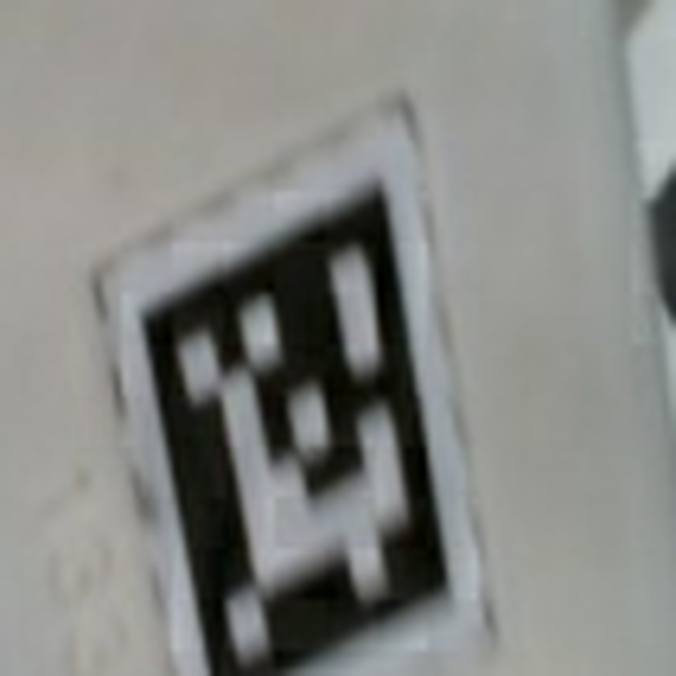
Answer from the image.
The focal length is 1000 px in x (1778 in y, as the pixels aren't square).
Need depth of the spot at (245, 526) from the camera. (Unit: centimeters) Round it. 8 cm
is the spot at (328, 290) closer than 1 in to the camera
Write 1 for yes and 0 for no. 0
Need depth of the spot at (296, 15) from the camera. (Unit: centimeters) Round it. 8 cm
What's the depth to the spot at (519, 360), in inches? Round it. 3 in
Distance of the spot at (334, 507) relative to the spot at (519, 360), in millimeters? 17 mm
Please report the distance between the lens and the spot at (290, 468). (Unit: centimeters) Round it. 8 cm
